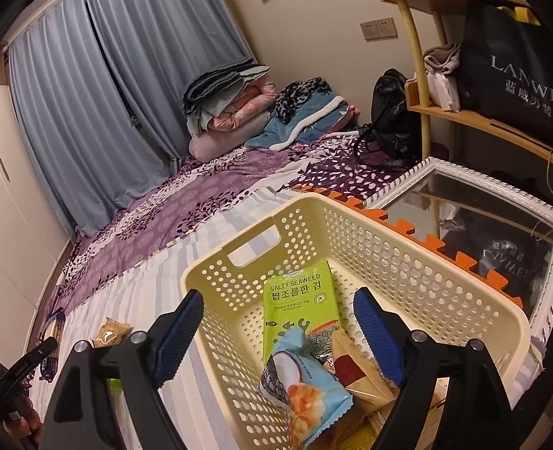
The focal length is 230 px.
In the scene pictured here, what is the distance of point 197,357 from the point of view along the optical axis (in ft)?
0.845

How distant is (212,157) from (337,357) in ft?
4.377

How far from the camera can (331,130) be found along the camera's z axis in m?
1.012

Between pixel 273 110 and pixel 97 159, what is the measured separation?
48.61 inches

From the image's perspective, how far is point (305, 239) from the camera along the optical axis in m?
0.301

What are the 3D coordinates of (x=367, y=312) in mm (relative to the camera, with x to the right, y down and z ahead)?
(43, 41, 94)

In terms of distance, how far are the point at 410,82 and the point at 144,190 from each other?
1.582 metres

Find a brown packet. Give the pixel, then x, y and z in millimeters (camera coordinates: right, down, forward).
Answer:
(110, 331), at (-327, 206, 314)

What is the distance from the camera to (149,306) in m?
0.391

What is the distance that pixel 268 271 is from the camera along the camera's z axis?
28.9 cm

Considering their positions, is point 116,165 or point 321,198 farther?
point 116,165

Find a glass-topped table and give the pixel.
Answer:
(480, 223)

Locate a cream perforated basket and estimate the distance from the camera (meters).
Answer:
(418, 282), 0.163 meters

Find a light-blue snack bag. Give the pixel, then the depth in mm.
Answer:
(305, 388), 112 mm

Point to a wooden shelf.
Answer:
(473, 117)

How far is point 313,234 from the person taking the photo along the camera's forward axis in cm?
30.2

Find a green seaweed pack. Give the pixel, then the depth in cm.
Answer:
[300, 304], 23.3 cm

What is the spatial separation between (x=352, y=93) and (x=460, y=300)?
112.1 cm

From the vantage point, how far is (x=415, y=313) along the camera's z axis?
0.616ft

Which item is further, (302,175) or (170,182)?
(170,182)

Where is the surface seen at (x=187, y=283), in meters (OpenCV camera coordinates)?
(-0.100, 0.065, 0.231)

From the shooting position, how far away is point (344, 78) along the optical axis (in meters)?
0.920

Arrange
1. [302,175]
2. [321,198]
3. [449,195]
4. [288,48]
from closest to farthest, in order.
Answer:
[321,198], [449,195], [302,175], [288,48]
